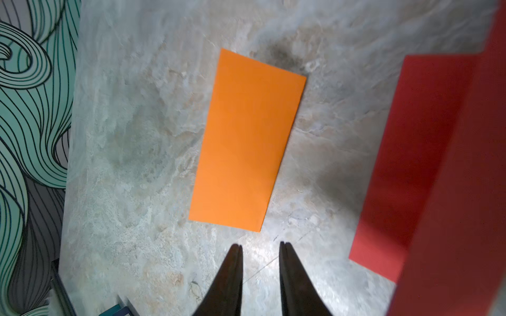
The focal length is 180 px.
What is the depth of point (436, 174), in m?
0.09
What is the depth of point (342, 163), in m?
0.11
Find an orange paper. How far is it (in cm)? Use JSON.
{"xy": [257, 91], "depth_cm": 11.9}
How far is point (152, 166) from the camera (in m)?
0.22
